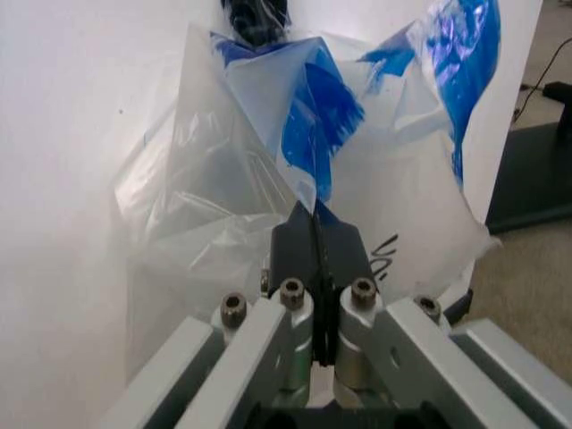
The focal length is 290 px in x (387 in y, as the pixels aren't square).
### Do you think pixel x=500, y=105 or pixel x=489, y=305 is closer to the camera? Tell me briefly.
Pixel x=500, y=105 sits closer.

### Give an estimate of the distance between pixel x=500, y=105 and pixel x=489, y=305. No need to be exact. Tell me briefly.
Just about 45 centimetres.

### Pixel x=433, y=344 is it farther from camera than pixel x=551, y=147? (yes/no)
No

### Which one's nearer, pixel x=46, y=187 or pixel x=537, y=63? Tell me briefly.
Pixel x=46, y=187.

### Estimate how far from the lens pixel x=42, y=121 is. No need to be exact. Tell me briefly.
22 centimetres.

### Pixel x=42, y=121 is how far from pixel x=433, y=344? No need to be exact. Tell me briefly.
Estimated: 28 centimetres.

